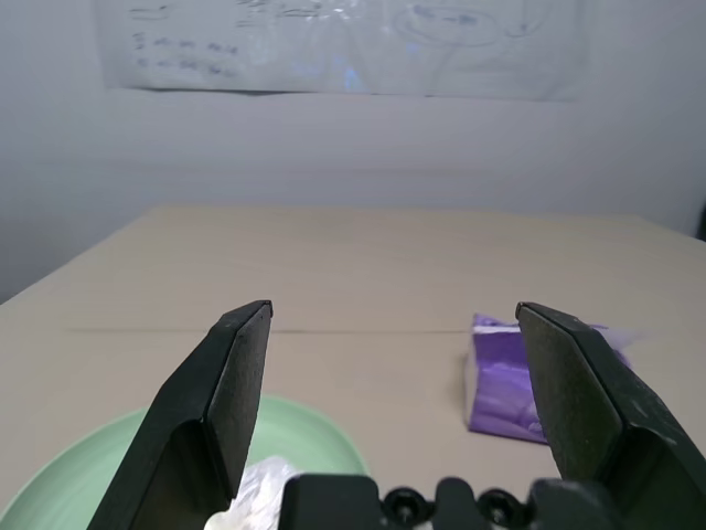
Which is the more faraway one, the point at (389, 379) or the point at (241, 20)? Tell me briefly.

The point at (241, 20) is farther.

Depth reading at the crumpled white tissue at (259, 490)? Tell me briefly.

Its depth is about 22 centimeters.

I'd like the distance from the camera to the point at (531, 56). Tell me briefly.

That's 123 centimeters.

